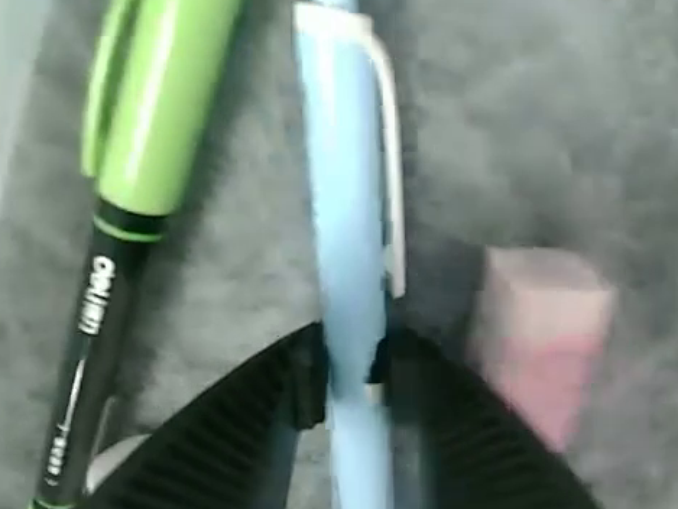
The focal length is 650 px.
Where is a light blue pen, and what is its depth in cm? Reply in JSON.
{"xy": [344, 230], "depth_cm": 10.9}
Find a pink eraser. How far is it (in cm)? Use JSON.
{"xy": [538, 339], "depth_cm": 10.6}
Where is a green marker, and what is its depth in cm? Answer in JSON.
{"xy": [148, 114], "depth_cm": 9.4}
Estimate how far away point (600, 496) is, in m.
0.14
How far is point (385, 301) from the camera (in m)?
0.12
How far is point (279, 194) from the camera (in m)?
0.11
